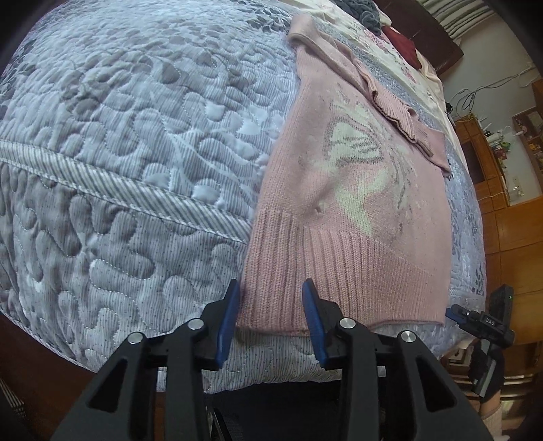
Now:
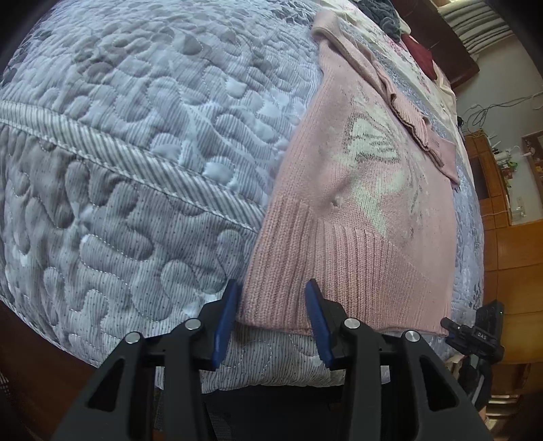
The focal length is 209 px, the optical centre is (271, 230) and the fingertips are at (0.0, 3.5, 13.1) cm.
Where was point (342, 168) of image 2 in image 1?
[323, 175]
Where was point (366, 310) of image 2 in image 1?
[358, 307]
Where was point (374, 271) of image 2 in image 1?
[362, 270]
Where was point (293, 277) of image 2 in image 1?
[286, 281]
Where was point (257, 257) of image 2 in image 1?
[248, 267]
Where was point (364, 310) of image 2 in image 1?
[356, 308]
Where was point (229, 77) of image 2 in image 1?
[207, 101]
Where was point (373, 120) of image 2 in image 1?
[354, 122]
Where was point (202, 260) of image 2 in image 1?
[199, 274]
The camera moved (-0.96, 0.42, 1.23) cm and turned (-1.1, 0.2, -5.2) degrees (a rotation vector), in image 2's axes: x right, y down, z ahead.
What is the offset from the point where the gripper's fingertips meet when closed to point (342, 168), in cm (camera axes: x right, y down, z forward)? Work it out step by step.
Match in image 1: (323, 175)
Lens distortion: too large to triangulate
Depth ~ 15.7 cm
Right of the camera ~ 5.7 cm
Down from the camera ~ -5.0 cm
From the fingertips = (right, down, depth) - fingertips = (5.7, -5.0, 15.7) - (0.0, 3.5, 13.1) = (5.7, -8.5, 2.6) cm
Is that point where the fingertips would close? no
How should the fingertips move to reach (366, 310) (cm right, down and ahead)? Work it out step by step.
Match in image 1: (358, 307)
Lens distortion: too large to triangulate
Depth ~ 14.0 cm
Right of the camera ~ 7.3 cm
Down from the camera ~ 6.1 cm
From the fingertips = (right, down, depth) - fingertips = (7.3, 6.1, 14.0) - (0.0, 3.5, 13.1) = (7.3, 2.6, 0.9) cm
Is that point where the fingertips would close? no
